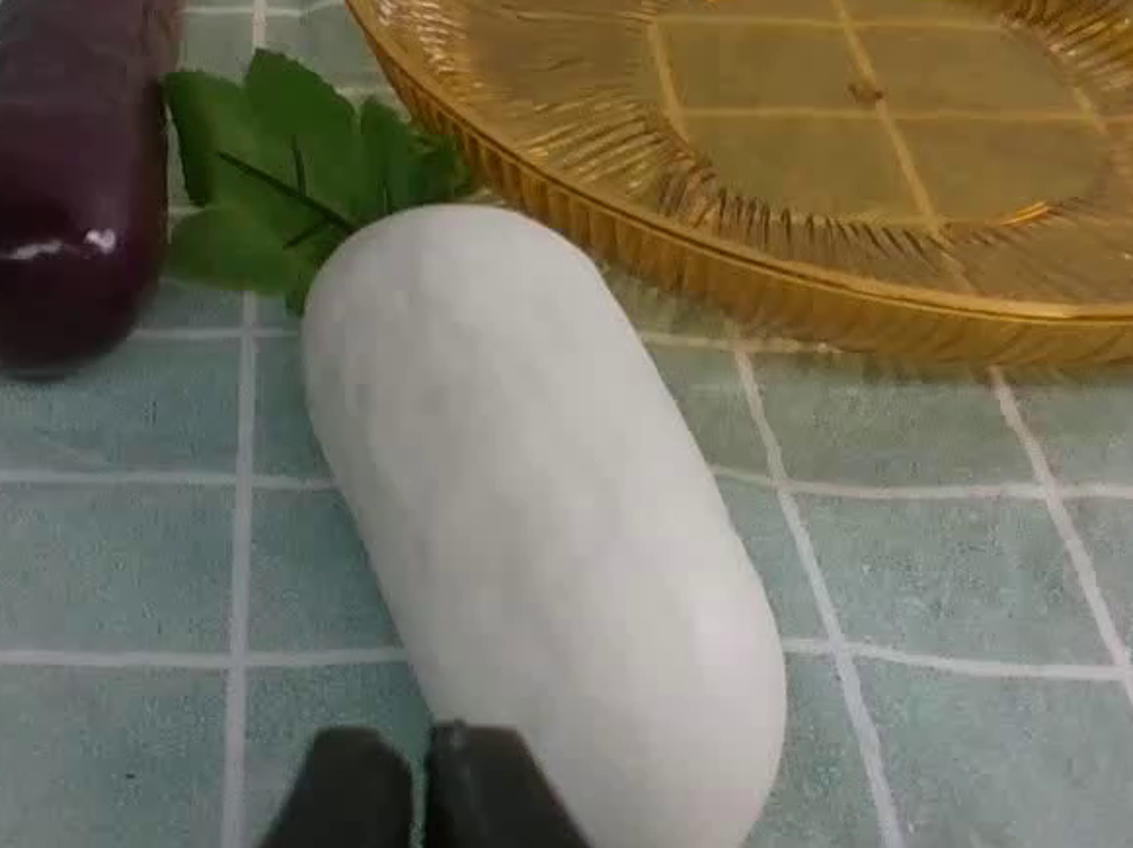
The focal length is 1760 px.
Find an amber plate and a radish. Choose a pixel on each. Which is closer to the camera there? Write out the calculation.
Amber plate: at (970, 55), depth ≈ 42.0 cm
Radish: at (572, 591), depth ≈ 23.1 cm
Depths: 23.1 < 42.0
Closer: radish
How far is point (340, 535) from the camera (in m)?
0.296
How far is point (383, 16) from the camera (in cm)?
37.3
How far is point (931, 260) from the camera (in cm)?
36.0
